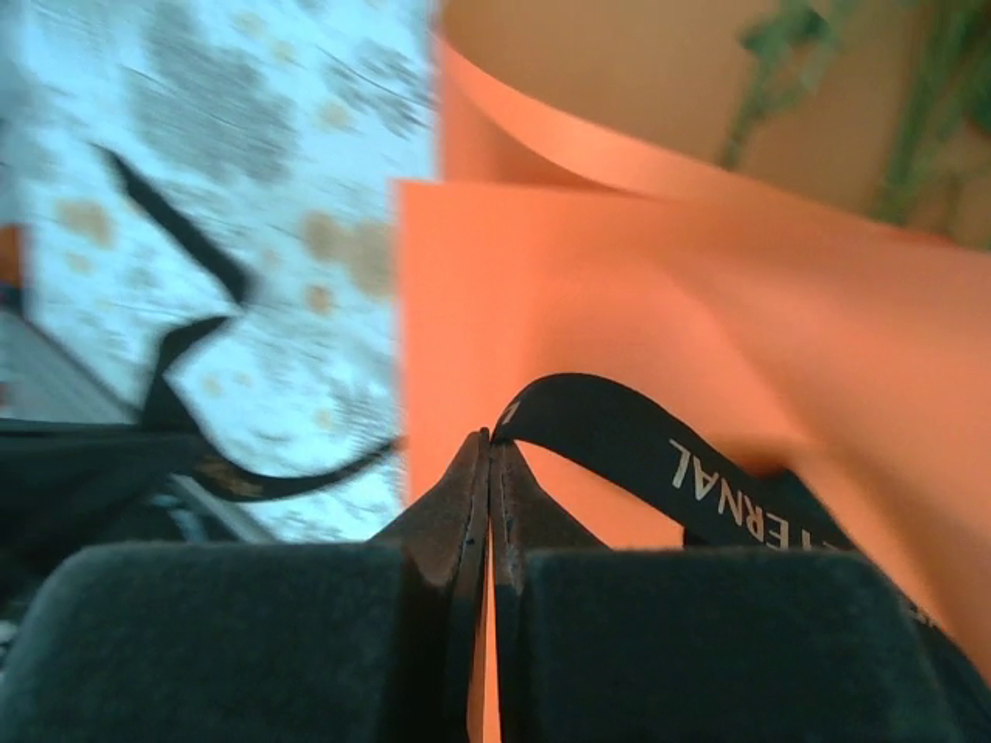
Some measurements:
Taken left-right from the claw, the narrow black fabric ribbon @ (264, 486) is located 177 millimeters to the left.
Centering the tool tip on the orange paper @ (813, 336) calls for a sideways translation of 96 millimeters to the right.
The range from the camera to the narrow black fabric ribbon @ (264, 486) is 461 millimeters.
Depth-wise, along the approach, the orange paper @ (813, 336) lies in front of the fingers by 44 millimeters.
